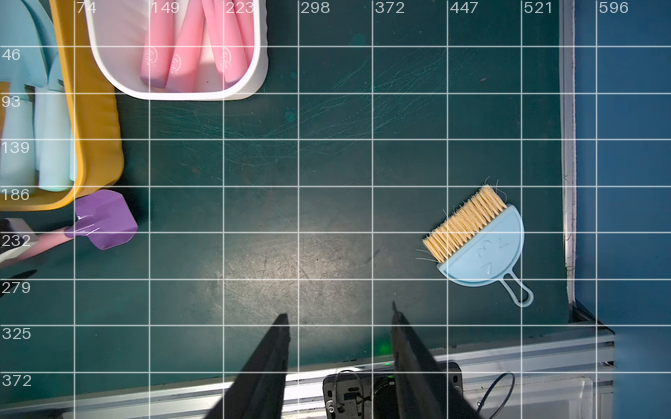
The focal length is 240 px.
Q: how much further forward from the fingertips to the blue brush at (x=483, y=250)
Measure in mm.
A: 190 millimetres.
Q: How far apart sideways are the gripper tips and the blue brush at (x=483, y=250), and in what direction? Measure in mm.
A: Right: 194 millimetres.
